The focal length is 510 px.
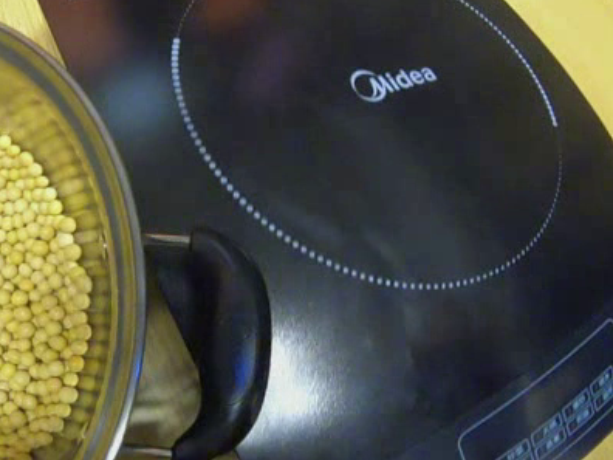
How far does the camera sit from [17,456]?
5.39 inches

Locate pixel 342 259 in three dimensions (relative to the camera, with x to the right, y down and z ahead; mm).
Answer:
(13, 11, 172)

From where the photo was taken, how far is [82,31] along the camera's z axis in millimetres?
173

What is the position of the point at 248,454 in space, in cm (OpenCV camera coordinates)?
(-1.4, 8.1, 14.4)

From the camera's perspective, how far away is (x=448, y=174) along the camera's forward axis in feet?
0.643

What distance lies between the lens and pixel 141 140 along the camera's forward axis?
6.50 inches

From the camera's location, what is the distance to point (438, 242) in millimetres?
185

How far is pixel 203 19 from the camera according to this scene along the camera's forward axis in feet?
0.623

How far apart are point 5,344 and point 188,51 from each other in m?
0.147

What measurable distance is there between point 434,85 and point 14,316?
8.05 inches

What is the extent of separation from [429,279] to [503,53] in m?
0.149

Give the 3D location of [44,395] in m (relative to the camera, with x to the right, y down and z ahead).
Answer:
(-0.089, 0.068, 0.148)

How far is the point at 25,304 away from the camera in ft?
0.512

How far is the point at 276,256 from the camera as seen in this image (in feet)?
0.543

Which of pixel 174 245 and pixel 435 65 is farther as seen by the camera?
pixel 435 65

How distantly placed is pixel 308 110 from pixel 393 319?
93 millimetres

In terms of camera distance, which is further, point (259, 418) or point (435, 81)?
point (435, 81)

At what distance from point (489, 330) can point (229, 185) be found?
0.117 m

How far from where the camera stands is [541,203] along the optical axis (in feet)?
0.681

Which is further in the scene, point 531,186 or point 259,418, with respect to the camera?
point 531,186

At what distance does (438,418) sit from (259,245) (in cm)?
9.7
